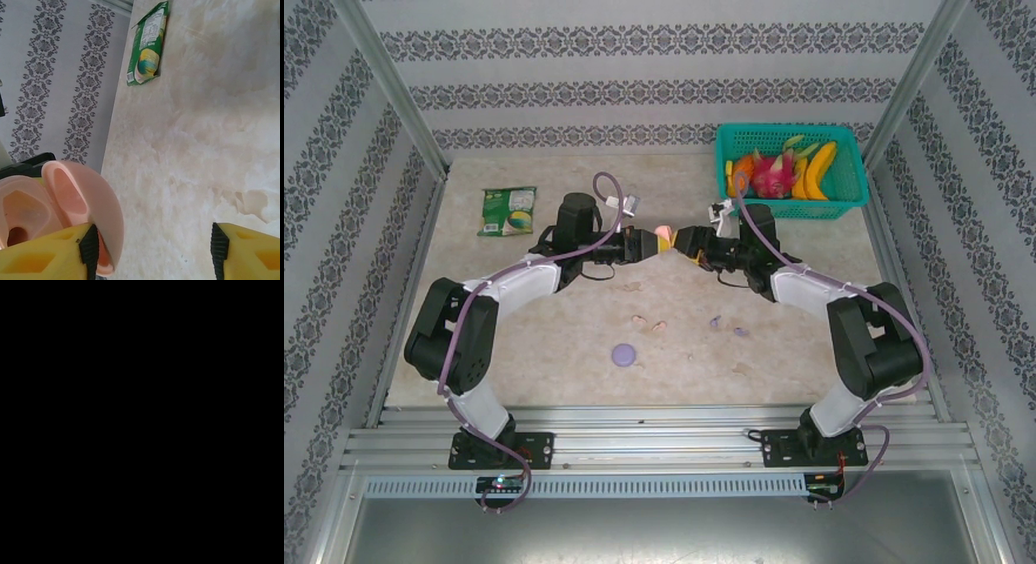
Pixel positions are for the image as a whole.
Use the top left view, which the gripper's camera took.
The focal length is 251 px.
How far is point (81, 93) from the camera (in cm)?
71.4
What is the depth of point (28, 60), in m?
0.65
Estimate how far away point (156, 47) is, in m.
0.47
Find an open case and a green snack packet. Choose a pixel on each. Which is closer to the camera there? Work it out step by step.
Open case: at (53, 205), depth ≈ 10.3 cm
Green snack packet: at (149, 43), depth ≈ 47.9 cm
Comparison: 10.3 < 47.9
Closer to the camera: open case
